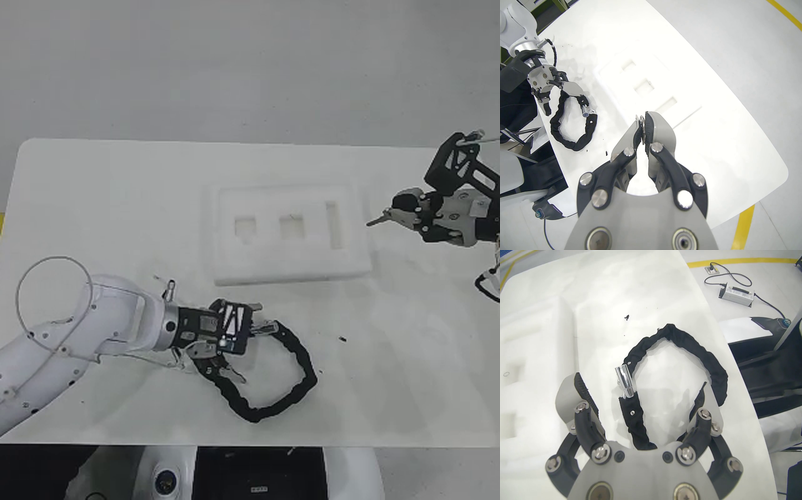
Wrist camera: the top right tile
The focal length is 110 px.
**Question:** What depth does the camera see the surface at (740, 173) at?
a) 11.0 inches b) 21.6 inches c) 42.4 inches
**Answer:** a) 11.0 inches

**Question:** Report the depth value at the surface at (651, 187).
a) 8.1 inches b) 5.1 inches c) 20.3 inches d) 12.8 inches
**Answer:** d) 12.8 inches

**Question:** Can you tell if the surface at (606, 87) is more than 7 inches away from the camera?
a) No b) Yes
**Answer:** b) Yes

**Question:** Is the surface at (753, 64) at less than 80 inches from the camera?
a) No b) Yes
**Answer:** b) Yes

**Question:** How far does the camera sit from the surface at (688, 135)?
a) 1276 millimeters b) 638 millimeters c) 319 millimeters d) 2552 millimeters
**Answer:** c) 319 millimeters

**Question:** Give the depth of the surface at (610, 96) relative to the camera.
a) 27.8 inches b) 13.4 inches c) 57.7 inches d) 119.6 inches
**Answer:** b) 13.4 inches

